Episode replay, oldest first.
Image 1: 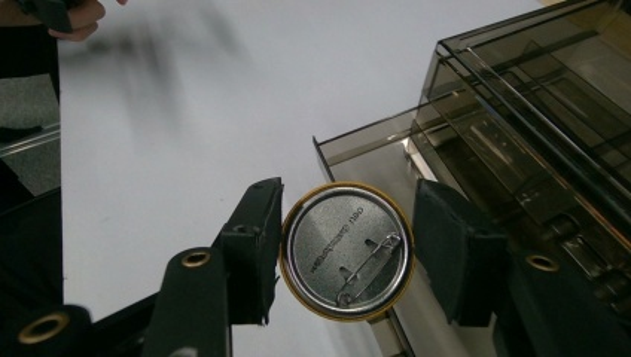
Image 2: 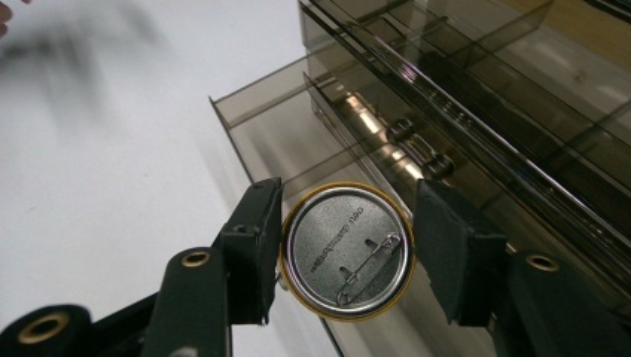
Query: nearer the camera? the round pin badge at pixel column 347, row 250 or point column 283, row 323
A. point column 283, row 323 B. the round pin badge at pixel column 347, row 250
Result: B
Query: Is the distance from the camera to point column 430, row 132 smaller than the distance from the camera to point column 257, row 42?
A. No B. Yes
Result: B
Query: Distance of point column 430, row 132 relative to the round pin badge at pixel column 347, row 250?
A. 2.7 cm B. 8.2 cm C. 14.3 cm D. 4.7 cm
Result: B
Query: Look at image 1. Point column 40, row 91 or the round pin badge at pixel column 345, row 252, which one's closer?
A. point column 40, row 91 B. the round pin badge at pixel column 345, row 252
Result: B
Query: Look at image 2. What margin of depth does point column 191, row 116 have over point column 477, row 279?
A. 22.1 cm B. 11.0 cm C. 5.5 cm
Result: A
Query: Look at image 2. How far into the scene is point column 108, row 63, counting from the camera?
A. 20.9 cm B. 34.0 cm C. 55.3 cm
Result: B
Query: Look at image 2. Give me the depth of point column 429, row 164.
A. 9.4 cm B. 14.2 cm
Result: B
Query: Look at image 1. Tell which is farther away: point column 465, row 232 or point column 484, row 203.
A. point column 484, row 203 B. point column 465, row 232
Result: A
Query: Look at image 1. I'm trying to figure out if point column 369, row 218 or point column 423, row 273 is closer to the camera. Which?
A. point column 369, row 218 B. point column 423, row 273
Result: A
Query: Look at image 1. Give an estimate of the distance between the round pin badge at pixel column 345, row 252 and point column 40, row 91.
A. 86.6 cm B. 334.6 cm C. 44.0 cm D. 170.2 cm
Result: D
